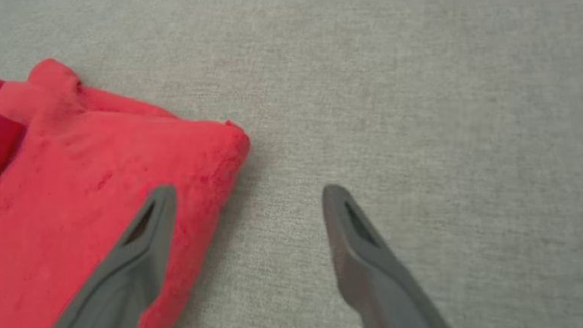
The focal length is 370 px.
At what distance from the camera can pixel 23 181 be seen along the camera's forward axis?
16.3 centimetres

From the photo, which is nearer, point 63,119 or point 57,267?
point 57,267

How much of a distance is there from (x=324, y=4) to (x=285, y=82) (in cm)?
7.5

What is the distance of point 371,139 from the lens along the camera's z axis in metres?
0.190

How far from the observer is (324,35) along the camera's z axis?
0.238 metres

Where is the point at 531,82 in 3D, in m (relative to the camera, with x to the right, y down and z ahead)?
(0.116, -0.040, 0.196)

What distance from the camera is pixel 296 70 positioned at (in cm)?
22.4

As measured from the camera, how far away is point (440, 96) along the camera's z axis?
19.8 cm

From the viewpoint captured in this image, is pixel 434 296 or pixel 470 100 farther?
pixel 470 100

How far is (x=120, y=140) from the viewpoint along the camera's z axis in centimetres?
16.8

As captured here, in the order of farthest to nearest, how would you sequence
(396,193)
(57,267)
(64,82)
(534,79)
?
(64,82), (534,79), (396,193), (57,267)

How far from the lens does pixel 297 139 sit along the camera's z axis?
0.197 meters

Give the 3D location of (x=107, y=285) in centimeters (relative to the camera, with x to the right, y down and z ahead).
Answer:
(-3.7, 2.4, 7.0)

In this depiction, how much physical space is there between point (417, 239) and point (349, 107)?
0.252ft

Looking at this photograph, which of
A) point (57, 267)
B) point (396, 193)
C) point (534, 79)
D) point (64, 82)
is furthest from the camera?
point (64, 82)

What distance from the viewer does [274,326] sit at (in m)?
0.155

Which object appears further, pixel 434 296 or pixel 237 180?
pixel 237 180

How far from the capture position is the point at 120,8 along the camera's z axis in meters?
0.311

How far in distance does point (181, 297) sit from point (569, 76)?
210 millimetres

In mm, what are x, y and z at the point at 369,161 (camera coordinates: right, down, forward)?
(36, -1, 184)

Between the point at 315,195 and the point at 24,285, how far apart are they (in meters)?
0.136

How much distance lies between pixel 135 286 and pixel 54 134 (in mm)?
138

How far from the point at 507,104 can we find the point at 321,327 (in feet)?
0.448
